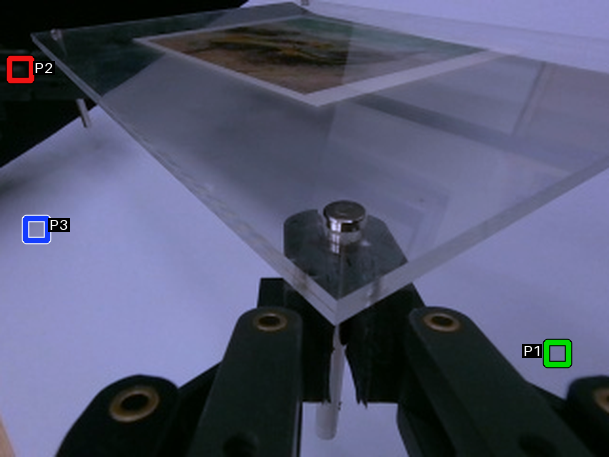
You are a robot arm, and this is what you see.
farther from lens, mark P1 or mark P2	Mark P2
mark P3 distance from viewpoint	27.6 centimeters
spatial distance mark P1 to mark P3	30.3 centimeters
